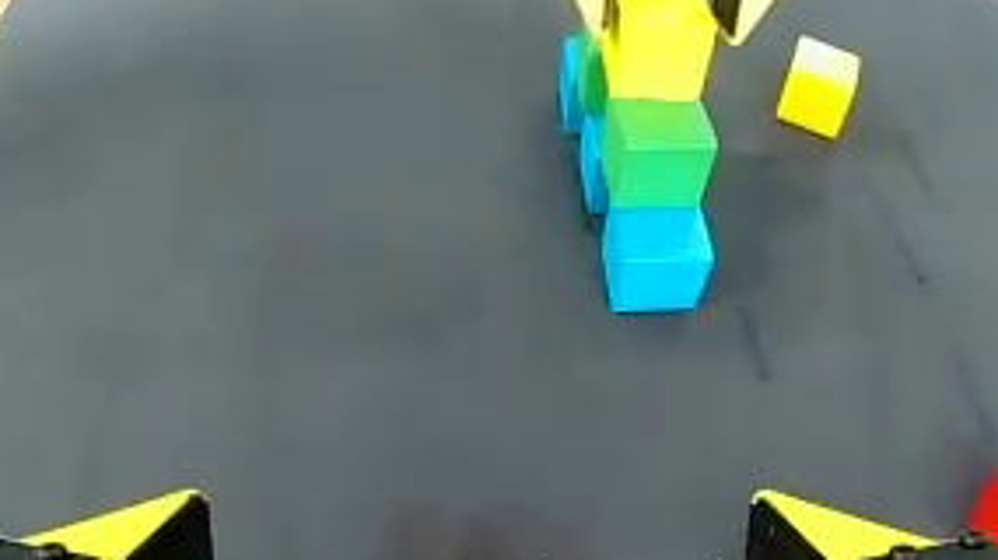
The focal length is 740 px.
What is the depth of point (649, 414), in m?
0.231
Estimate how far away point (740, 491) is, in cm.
21.3
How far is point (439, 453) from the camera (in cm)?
22.1
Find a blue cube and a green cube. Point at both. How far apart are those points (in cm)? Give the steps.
Blue cube: at (660, 253), depth ≈ 23.5 cm
Green cube: at (660, 138), depth ≈ 22.5 cm
Gap across the image ≈ 3.6 cm
Depth gap = 23.5 - 22.5 = 1.0 cm
Straight-line distance = sqrt(gap across the image^2 + depth gap^2) = sqrt(3.6^2 + 1.0^2) = 3.7 cm
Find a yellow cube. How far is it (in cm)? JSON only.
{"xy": [821, 78], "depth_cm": 29.9}
